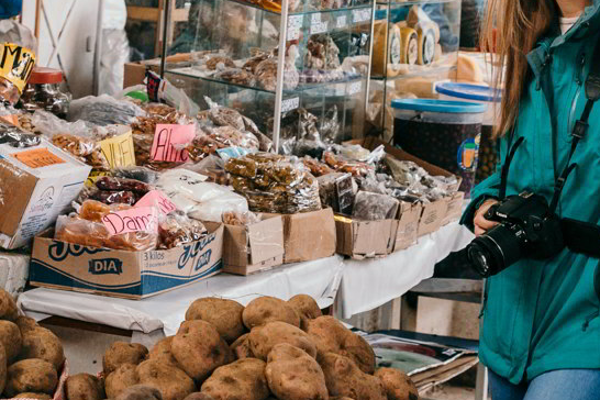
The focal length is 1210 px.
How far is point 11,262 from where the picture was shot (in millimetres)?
2991

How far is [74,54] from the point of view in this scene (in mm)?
5491

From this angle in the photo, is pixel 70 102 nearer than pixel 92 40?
Yes

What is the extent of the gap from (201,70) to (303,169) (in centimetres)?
107

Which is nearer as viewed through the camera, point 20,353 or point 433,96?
point 20,353

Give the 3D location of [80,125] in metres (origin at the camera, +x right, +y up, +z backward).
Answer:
(-0.67, 0.23, -3.69)

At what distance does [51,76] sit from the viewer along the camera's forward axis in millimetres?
4254

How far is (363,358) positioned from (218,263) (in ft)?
2.63

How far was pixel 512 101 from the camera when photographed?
2384 mm

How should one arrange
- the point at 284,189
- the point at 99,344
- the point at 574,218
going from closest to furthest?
the point at 574,218 → the point at 99,344 → the point at 284,189

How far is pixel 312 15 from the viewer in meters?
4.47

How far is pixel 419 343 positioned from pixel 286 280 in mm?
645

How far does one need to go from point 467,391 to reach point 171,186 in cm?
217

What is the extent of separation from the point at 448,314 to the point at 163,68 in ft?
5.75

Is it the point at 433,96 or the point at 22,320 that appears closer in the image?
the point at 22,320

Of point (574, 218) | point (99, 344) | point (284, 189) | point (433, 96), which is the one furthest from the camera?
point (433, 96)

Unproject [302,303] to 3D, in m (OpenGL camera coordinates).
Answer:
(0.01, -0.23, -2.69)

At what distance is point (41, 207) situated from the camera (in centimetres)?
304

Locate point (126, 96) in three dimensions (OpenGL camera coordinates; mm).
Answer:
(-639, 383, -4453)

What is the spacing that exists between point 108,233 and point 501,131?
1068 mm

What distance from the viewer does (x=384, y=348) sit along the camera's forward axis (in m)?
3.71

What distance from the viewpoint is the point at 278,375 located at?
7.32 feet

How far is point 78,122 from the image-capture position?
372cm
